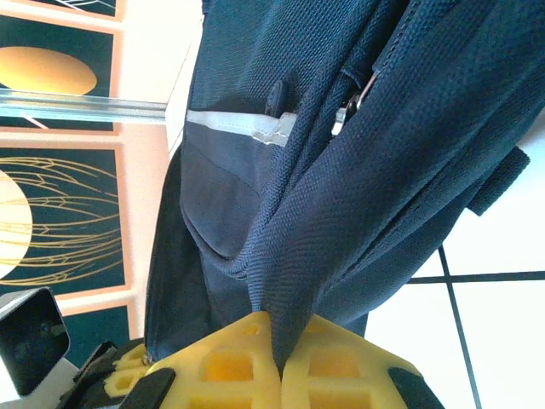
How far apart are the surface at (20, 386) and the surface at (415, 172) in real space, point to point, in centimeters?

20.2 centimeters.

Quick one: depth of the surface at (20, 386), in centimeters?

16.2 centimeters.

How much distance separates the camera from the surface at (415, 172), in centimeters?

6.6 centimeters.

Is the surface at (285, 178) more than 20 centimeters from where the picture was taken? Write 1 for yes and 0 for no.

0

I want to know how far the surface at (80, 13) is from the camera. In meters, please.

0.510 meters.

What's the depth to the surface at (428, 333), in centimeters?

19.1 centimeters.

